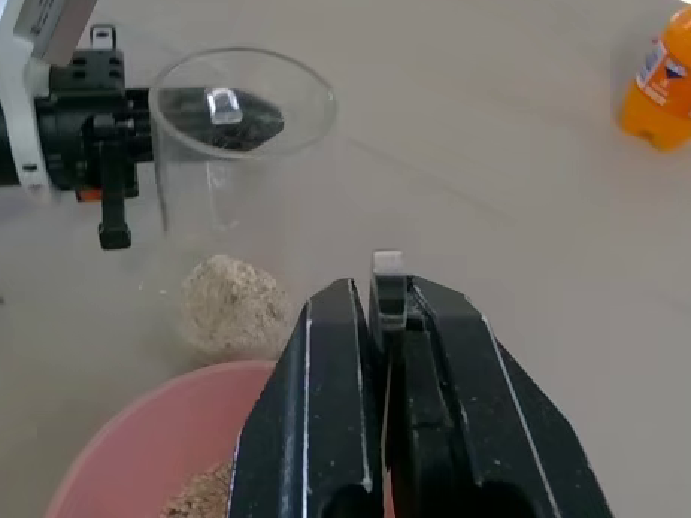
[request] Give me the range from the camera to pixel x=385, y=172. Use centimeters. Just the number.
[reply] 37.9
[request] Estimate, in the real 3D scene, the distance from pixel x=342, y=372 to pixel x=61, y=96. Use centimeters. Just the number.
[reply] 22.0
[request] Depth estimate for pixel x=108, y=191, please. Use centimeters. Just the number.
[reply] 24.6
